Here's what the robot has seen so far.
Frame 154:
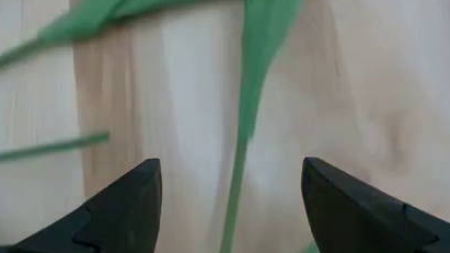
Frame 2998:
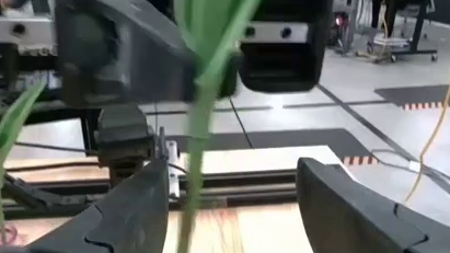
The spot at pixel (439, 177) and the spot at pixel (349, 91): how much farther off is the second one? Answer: It's 1279 mm farther away.
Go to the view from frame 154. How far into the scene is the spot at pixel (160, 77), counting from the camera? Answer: About 160 mm from the camera.
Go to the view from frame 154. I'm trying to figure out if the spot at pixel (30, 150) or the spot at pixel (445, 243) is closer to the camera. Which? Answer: The spot at pixel (445, 243) is in front.
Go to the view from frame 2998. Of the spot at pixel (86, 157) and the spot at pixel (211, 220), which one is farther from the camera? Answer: The spot at pixel (86, 157), by depth.
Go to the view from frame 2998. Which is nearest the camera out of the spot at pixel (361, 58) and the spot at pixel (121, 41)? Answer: Closer: the spot at pixel (121, 41)
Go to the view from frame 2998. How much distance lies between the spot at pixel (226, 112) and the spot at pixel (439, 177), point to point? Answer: Roughly 1565 mm in a straight line.
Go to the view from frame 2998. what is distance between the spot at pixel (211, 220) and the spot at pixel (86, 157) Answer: Roughly 299 mm in a straight line.
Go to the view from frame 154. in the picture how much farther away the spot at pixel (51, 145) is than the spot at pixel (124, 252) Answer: Estimated 80 mm.
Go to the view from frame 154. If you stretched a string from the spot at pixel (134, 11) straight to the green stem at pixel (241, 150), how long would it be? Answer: roughly 80 mm
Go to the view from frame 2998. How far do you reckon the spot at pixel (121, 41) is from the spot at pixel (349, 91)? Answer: It's about 3657 mm.
